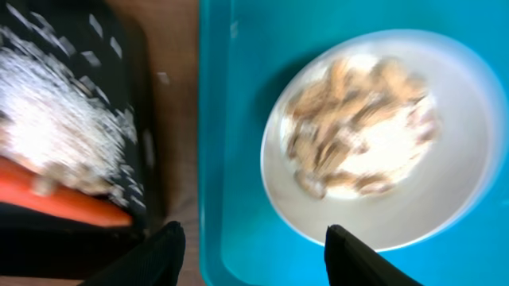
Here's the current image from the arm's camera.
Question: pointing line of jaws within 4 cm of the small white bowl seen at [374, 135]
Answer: no

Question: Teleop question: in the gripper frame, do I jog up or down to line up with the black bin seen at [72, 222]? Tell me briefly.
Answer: Move the gripper down.

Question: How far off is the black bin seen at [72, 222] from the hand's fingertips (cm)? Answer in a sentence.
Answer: From the fingertips, the distance to the black bin seen at [72, 222] comes to 19.0 cm.

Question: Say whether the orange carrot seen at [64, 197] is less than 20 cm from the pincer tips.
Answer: yes

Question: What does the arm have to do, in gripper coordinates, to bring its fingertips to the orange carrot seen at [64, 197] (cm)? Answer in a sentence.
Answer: Move the gripper 13.8 cm to the left, 4.5 cm down and 7.9 cm forward.

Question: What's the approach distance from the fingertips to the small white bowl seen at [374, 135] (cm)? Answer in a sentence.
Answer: Counting only the direction the gripper points, the small white bowl seen at [374, 135] is ahead of the jaw tips by 7.6 cm.

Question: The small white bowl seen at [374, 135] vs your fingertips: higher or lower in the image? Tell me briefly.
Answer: In the image, the small white bowl seen at [374, 135] appears higher than the fingertips.

